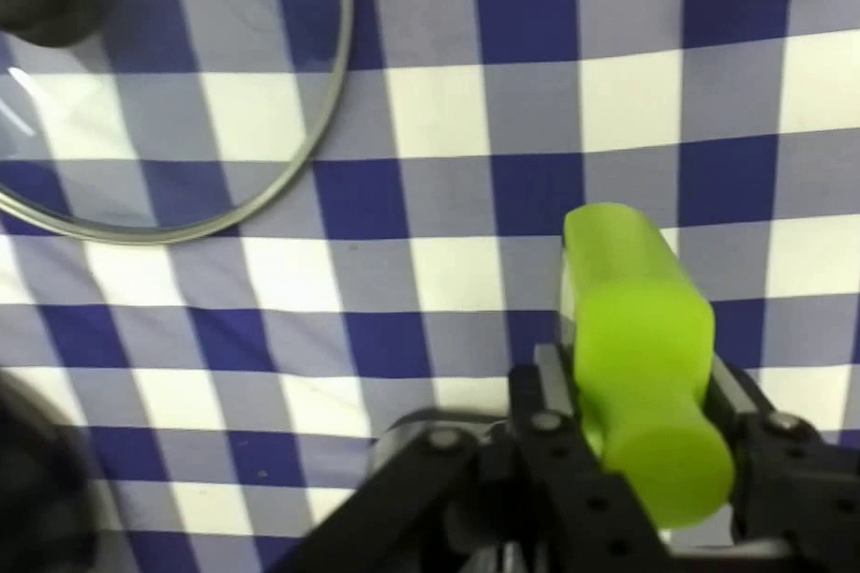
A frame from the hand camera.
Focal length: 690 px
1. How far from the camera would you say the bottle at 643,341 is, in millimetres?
about 149 millimetres
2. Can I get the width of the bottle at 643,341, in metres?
about 0.031 metres
